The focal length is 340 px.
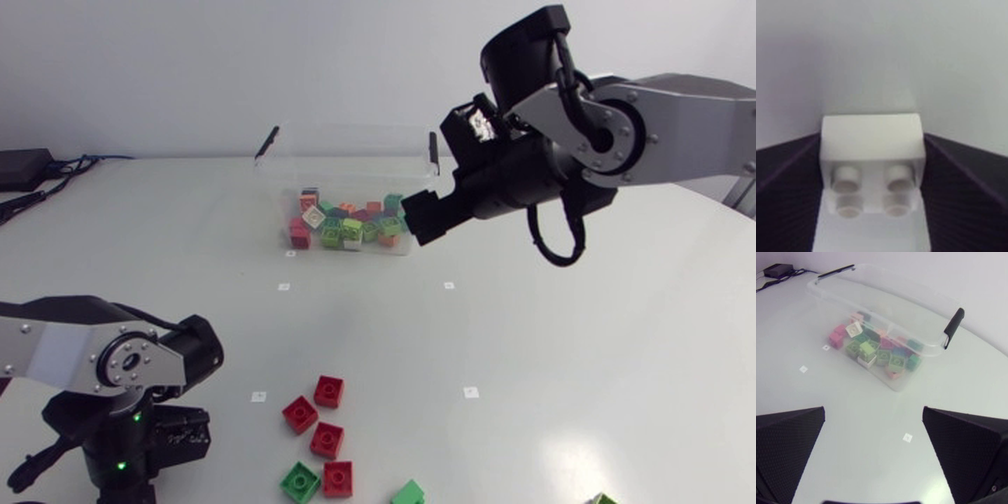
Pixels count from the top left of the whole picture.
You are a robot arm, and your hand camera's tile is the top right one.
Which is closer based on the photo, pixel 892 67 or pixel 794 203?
pixel 794 203

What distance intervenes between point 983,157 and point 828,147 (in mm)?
46

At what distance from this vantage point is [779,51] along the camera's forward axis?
0.094 meters

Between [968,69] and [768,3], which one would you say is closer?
[768,3]

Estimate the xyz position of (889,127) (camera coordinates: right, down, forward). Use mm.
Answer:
(2, 1, 108)

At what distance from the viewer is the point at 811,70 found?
0.100 meters

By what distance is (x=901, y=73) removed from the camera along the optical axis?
103 millimetres

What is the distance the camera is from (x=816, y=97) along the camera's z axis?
4.21 inches

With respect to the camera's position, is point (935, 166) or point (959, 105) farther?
point (959, 105)

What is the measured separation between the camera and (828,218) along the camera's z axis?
0.159m

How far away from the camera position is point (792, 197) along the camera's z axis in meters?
0.073

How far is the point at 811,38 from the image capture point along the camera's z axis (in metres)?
0.092

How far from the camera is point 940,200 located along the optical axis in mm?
86

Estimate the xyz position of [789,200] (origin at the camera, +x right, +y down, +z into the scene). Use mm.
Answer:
(-20, 17, 71)

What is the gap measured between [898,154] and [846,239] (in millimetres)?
96

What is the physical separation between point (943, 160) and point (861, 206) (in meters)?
0.038

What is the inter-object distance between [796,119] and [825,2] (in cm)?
4.5
